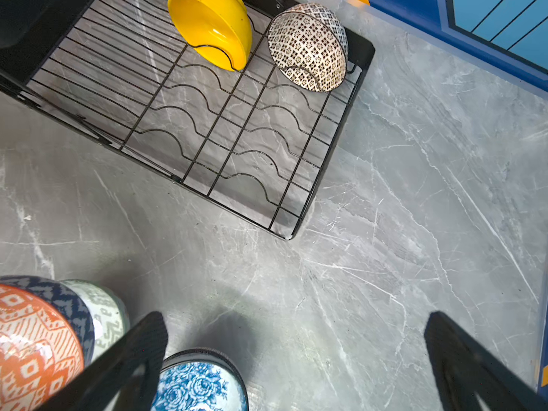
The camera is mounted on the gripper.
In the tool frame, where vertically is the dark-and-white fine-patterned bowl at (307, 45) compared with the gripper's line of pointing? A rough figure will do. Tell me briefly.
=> Should be 83 millimetres up.
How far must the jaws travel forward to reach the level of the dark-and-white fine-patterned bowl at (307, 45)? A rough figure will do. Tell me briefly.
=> Roughly 283 millimetres ahead of the tips.
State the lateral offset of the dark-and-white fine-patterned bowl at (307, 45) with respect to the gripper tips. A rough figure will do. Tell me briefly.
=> Should be 14 millimetres right.
